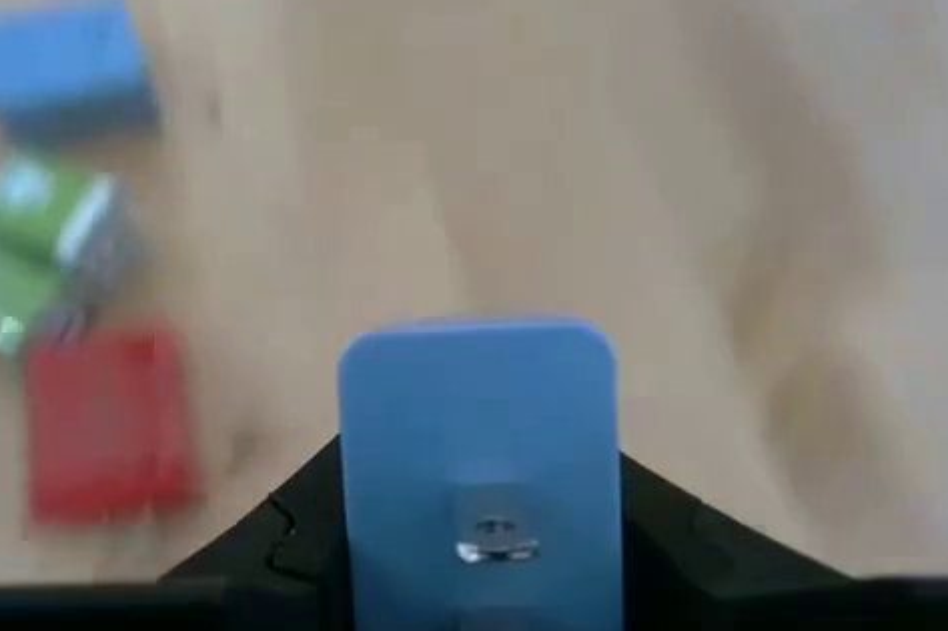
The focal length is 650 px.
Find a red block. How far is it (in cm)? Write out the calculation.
Location: (113, 457)
Edge pixels: (92, 337), (117, 515)
Apparent size = √((117 - 92)² + (515 - 337)²) = 180 px
Real size ≈ 5.6 cm
Distance from the camera = focal length × real size / apparent size = 650 × 5.6 / 180 = 20.2 cm
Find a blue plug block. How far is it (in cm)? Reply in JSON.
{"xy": [63, 69], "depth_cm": 23.8}
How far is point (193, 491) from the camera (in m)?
0.21
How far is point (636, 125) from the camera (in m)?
0.29
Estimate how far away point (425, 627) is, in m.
0.07
